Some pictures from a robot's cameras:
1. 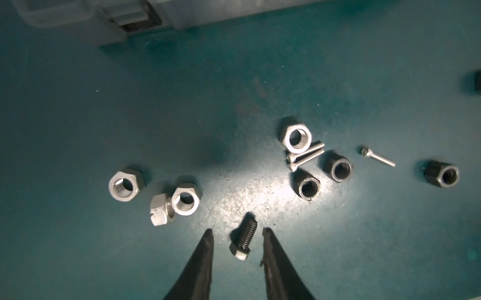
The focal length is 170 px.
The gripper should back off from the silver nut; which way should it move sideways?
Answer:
Right.
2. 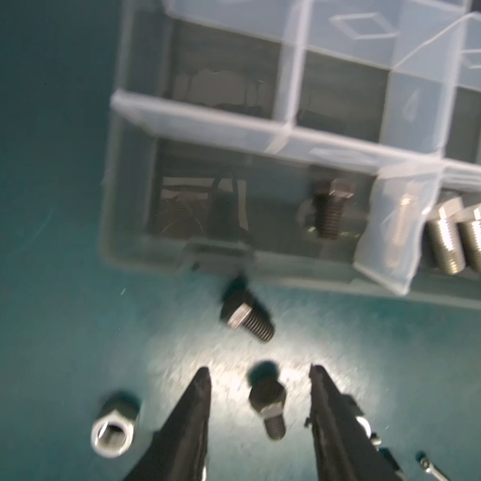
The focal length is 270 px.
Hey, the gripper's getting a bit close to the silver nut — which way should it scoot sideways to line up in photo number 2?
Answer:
Left.
